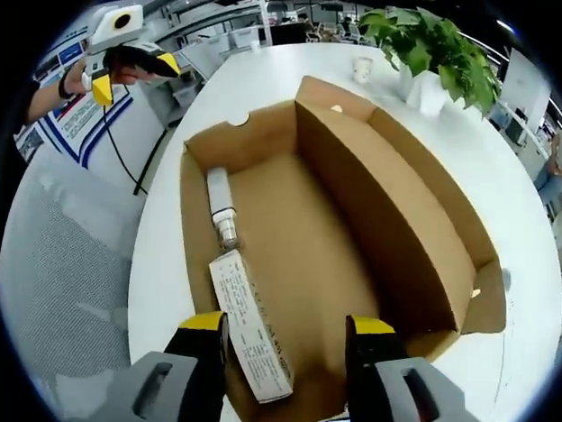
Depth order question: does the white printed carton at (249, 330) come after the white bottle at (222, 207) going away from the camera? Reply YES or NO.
NO
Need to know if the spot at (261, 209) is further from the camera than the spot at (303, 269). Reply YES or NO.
YES
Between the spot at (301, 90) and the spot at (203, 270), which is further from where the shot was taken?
The spot at (301, 90) is farther.
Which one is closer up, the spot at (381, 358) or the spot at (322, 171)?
The spot at (381, 358) sits closer.
